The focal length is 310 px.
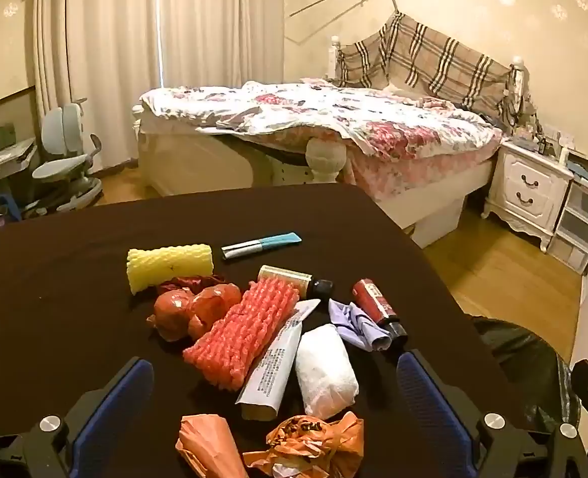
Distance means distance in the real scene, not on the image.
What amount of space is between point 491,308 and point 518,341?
0.861m

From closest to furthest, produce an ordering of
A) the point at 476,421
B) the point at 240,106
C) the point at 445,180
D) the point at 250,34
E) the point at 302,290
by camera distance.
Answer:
1. the point at 476,421
2. the point at 302,290
3. the point at 240,106
4. the point at 445,180
5. the point at 250,34

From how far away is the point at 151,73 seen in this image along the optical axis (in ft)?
7.374

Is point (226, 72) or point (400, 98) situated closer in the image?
point (400, 98)

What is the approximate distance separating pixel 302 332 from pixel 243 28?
3.236 meters

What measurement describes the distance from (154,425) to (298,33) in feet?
12.185

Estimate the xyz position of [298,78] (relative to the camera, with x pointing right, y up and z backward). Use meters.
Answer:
(0.076, 1.844, -3.181)

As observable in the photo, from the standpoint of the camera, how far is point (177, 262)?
0.282 meters

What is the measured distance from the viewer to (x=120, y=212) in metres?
0.437

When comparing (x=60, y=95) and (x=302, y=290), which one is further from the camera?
(x=60, y=95)

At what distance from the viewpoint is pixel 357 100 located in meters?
1.425

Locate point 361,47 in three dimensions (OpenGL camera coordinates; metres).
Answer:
(0.654, 1.787, -2.419)

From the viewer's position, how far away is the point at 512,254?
4.800 feet

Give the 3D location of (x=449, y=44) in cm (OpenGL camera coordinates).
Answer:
(121.5, 153.2, -180.8)

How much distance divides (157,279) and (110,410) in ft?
0.735

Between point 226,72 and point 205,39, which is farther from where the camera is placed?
point 226,72

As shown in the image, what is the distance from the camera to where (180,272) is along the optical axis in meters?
0.284

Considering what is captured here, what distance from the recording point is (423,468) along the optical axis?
14.0 centimetres

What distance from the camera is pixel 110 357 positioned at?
0.207 m

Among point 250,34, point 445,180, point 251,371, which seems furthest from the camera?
point 250,34

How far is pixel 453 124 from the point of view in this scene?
1250 mm

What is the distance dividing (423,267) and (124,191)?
7.569 feet

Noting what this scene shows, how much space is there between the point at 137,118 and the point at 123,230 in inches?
72.81
